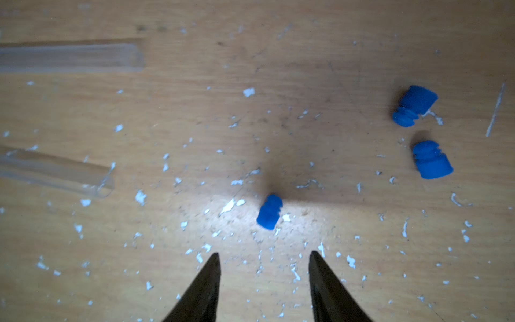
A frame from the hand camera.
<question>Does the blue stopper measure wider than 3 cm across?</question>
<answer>no</answer>
